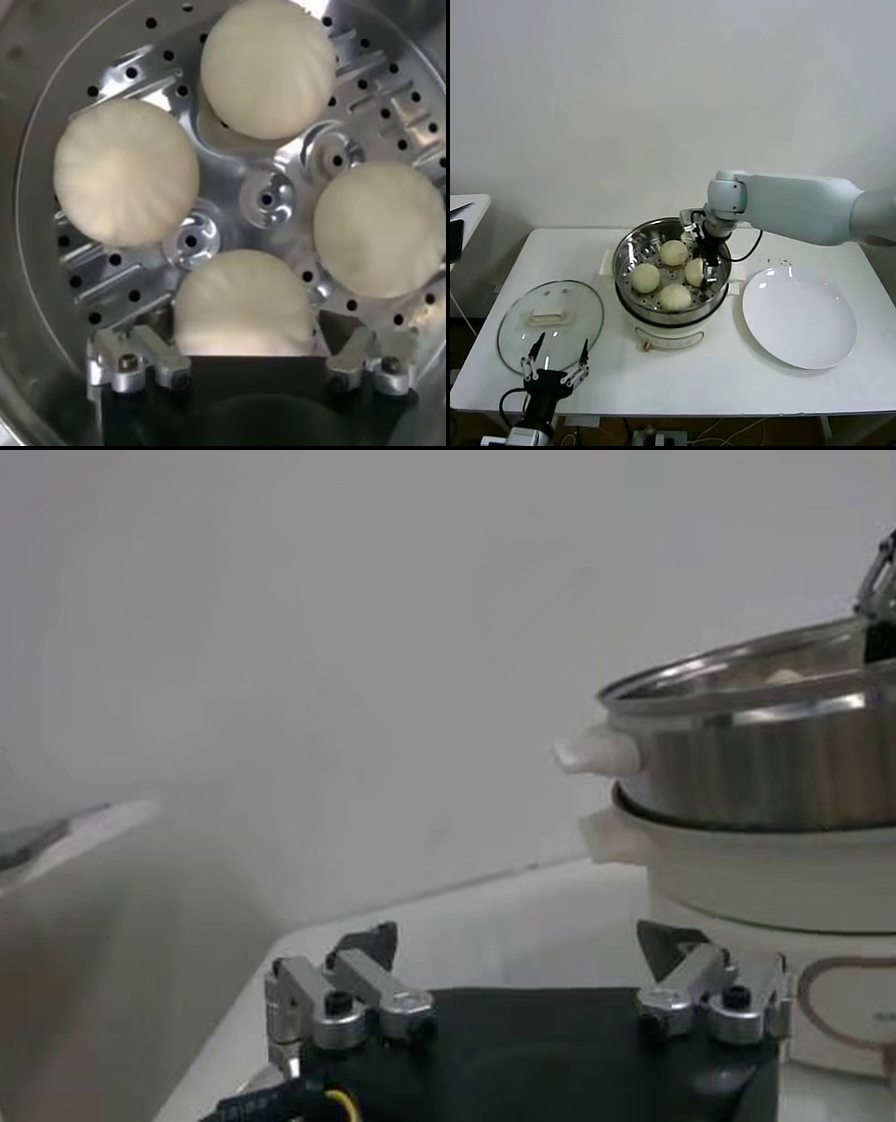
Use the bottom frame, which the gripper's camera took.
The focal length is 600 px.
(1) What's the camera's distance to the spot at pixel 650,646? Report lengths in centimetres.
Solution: About 67.3 centimetres
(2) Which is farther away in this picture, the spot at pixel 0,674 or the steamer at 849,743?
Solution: The spot at pixel 0,674
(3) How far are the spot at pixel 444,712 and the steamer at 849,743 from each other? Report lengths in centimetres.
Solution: About 48.7 centimetres
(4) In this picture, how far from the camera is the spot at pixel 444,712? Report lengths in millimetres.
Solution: About 695 millimetres
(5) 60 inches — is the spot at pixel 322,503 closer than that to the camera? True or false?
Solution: True
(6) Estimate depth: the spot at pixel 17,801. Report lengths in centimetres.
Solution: About 72.7 centimetres
